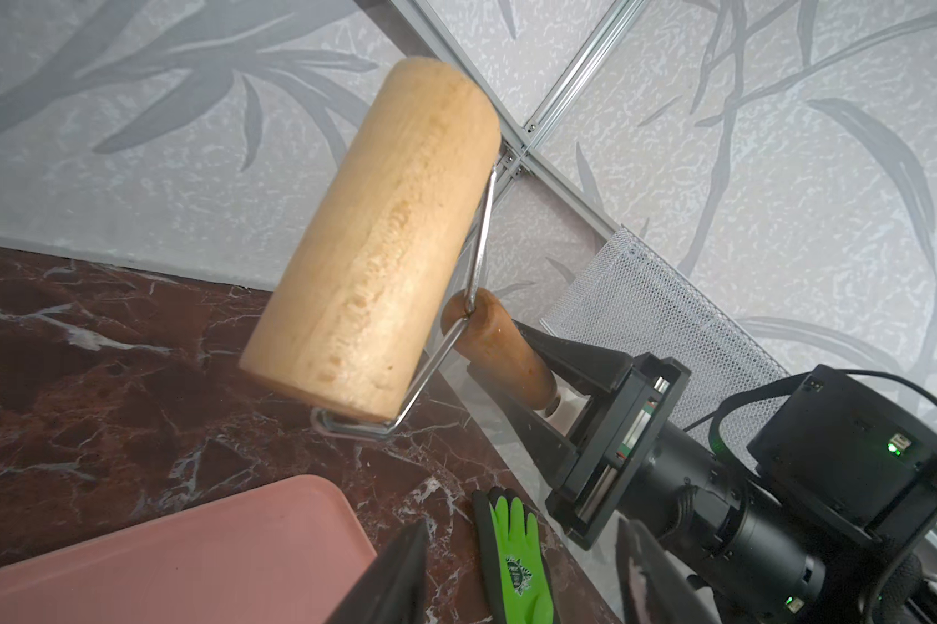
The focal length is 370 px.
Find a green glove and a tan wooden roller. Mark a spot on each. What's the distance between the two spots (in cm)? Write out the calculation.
Green glove: pixel (508, 536), depth ≈ 47.3 cm
Tan wooden roller: pixel (339, 338), depth ≈ 9.4 cm
Offset across the image ≈ 24.5 cm
Depth offset = 47.3 − 9.4 = 37.9 cm
Distance = √(offset across the image² + depth offset²) = √(24.5² + 37.9²) = 45.1 cm
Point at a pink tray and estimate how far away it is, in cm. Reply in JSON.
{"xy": [220, 583], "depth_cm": 25.8}
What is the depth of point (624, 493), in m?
0.19
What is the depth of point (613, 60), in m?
0.66
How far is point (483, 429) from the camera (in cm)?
70.0
